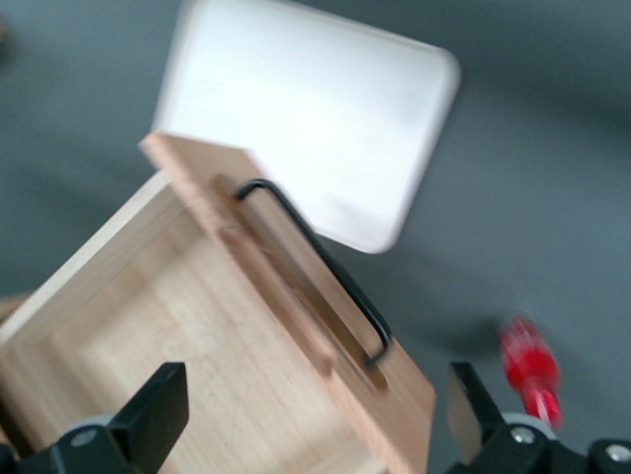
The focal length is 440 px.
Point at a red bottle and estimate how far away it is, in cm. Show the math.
Location: (530, 371)
Endpoints: (511, 387), (556, 361)
Size in the image = √((556 - 511)² + (387 - 361)²) = 52 px
Real size ≈ 5.1 cm
Distance from the camera = focal length · real size / size in the image = 440 · 5.1 / 52 = 43.2 cm
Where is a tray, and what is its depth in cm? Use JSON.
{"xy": [307, 107], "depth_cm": 58.2}
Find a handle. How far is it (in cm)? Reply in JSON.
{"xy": [330, 265], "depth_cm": 31.6}
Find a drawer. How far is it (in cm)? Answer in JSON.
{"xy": [199, 334], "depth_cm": 42.1}
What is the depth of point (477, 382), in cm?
12.4
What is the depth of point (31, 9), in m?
0.669
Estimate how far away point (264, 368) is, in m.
0.409
